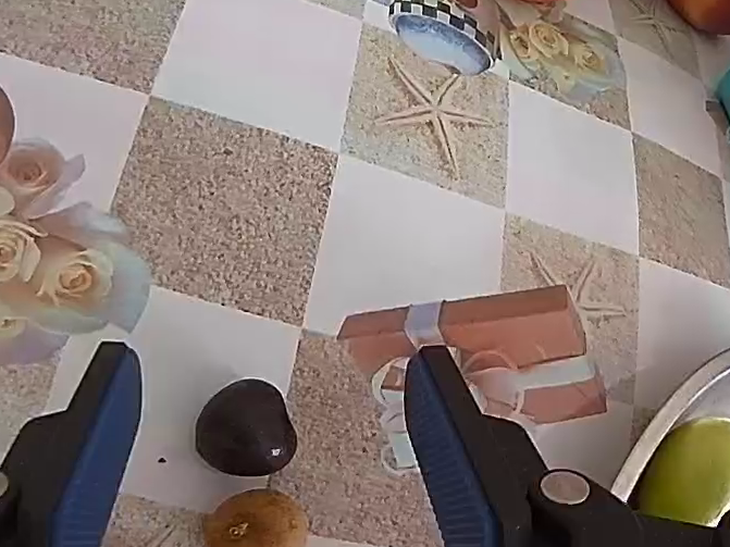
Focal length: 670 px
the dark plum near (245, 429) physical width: 0.03 m
